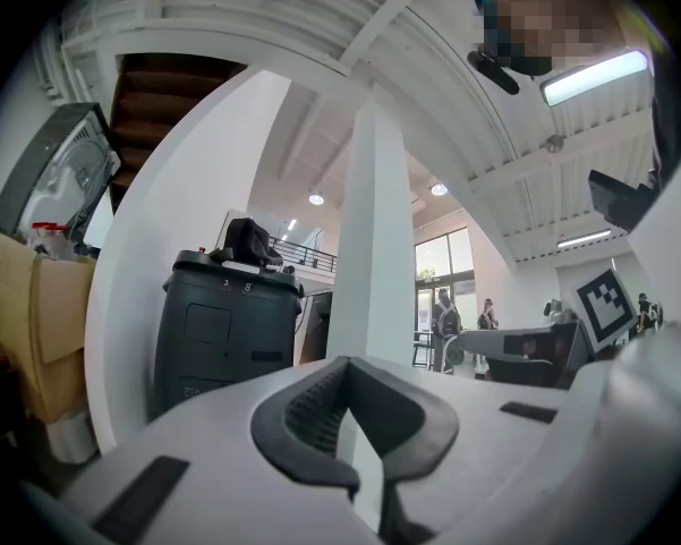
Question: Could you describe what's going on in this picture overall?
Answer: This is a wide fisheye view of a bright indoor space with white walls, a white beamed ceiling and a pillar in the middle. A gripper with dark jaws fills the foreground, with a large black case behind it and a cardboard box at the left. A few people are standing in the background near tall windows.

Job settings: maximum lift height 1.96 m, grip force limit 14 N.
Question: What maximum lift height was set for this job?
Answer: 1.96 m

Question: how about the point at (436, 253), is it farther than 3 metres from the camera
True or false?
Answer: True

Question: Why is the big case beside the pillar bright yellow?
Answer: The big case isn't yellow; it's black.

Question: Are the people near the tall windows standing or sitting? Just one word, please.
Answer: Standing

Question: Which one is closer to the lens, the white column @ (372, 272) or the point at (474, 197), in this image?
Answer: white column @ (372, 272)

